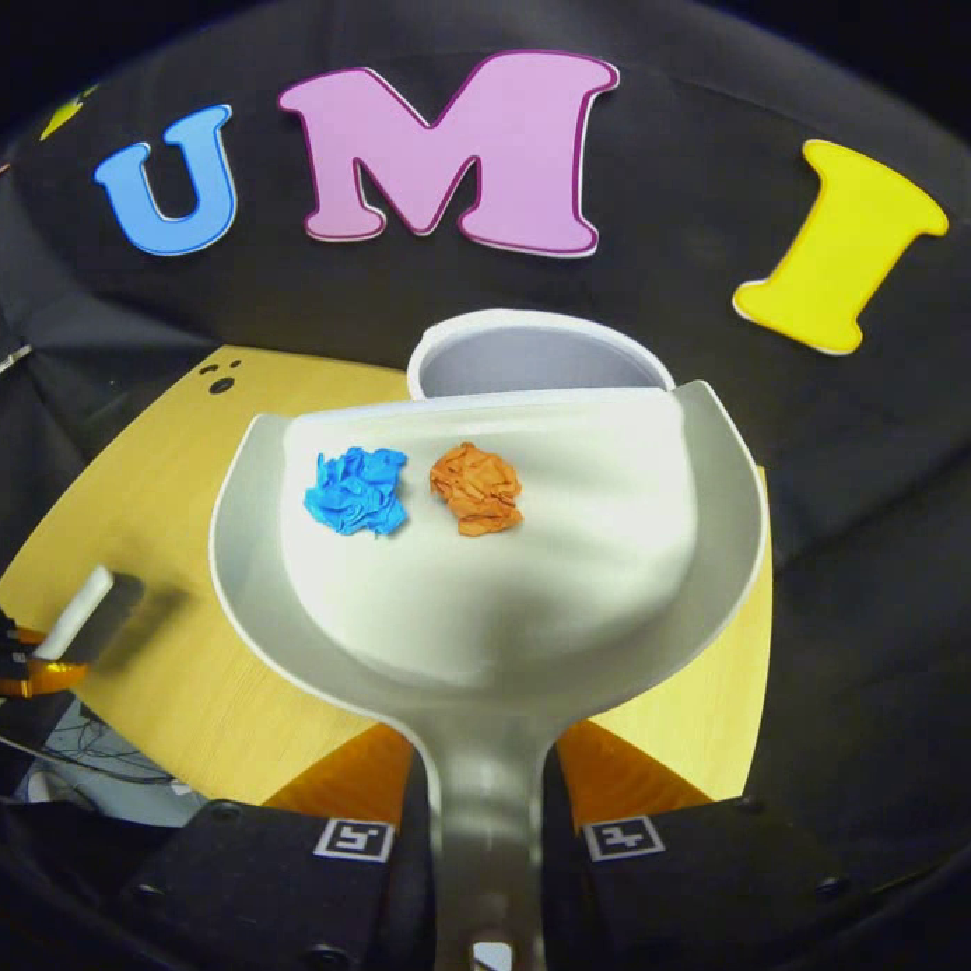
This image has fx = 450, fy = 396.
### Approaching the blue paper wad near [356, 490] to sweep it over to the grey dustpan: come at it from the left or right, in camera terms?
A: right
B: left
B

### Quick one: tapping the blue paper wad near [356, 490] to move it farther from the grey dustpan. left or right side, as seen in the image?
A: left
B: right
B

